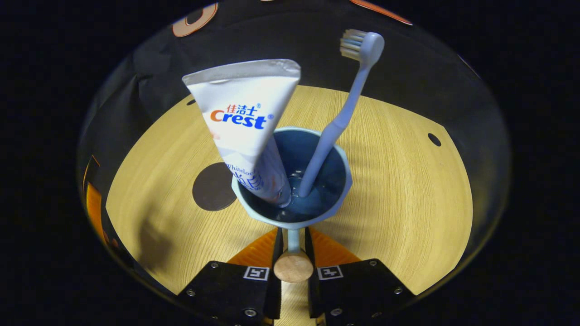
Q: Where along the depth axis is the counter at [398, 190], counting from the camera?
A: 20.2 centimeters.
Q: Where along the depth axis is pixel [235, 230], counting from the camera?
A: 18.9 centimeters.
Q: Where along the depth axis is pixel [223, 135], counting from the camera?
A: 6.1 centimeters.
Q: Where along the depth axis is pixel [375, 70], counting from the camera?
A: 25.0 centimeters.
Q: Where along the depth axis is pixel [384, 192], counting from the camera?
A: 20.4 centimeters.
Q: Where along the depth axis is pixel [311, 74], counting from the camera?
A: 35.4 centimeters.
